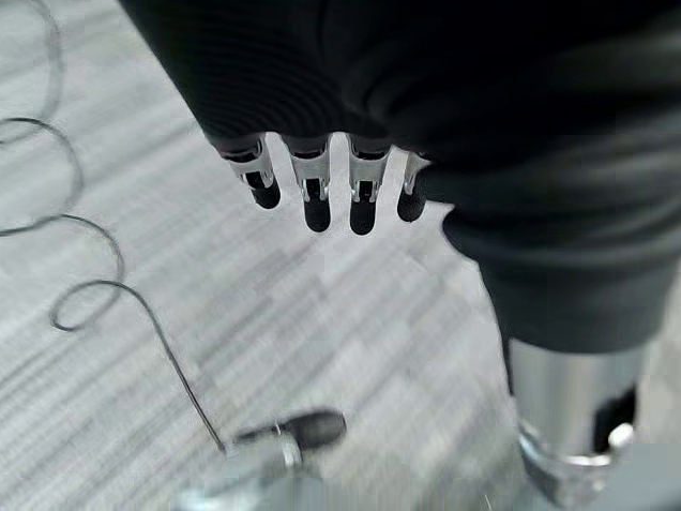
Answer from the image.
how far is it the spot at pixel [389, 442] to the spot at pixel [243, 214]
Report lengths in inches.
about 20.1 inches
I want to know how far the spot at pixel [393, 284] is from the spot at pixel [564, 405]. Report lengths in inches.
about 23.4 inches
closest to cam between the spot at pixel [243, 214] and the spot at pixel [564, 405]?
the spot at pixel [564, 405]
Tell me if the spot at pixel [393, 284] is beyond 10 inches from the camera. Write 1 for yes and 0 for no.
1
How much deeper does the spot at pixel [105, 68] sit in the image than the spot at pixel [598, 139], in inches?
about 31.0 inches
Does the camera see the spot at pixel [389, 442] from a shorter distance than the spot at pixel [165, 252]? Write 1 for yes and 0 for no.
1
